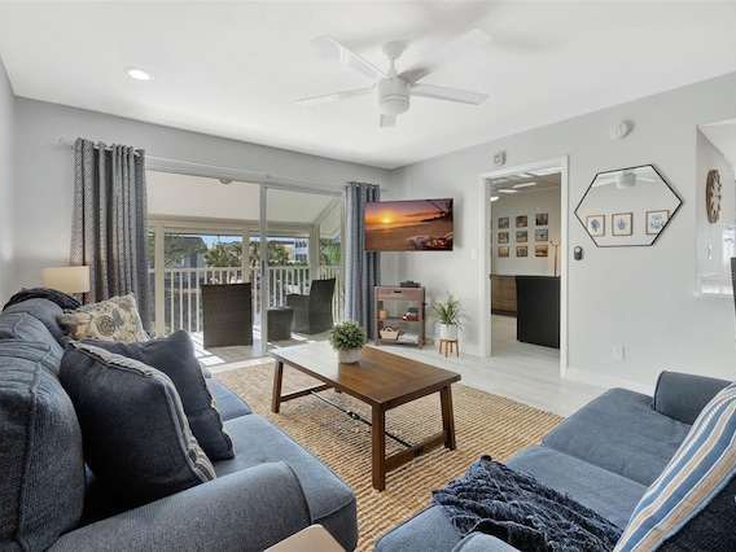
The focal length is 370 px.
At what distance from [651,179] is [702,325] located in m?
1.18

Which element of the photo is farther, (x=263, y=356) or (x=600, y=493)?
(x=263, y=356)

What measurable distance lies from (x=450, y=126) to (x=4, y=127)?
3490mm

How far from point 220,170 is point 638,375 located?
4.32 meters

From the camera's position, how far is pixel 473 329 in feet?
14.5

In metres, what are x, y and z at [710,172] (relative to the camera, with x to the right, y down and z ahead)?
(2.69, -0.81, 2.99)

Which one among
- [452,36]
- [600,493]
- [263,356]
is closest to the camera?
[600,493]

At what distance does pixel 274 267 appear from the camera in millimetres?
4674

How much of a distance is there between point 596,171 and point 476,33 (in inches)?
85.5

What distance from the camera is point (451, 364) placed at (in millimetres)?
4013

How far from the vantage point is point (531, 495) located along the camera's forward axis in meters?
1.04

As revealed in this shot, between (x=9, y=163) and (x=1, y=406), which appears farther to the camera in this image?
(x=9, y=163)

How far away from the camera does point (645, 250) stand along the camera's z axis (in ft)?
10.1

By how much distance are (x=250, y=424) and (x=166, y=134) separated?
10.4ft

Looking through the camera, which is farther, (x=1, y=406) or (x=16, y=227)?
(x=16, y=227)

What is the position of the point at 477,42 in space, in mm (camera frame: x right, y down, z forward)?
(534, -1145, 1838)

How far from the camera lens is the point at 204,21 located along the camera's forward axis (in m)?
2.00

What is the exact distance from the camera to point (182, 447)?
0.87m

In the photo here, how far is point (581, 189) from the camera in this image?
344cm

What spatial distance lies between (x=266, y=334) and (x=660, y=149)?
4.07 m

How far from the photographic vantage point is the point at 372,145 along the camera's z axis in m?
4.26

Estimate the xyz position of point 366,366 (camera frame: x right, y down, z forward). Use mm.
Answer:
(-16, 577, 2393)

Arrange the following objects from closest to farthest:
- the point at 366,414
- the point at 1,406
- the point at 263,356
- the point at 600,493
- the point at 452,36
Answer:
the point at 1,406
the point at 600,493
the point at 452,36
the point at 366,414
the point at 263,356
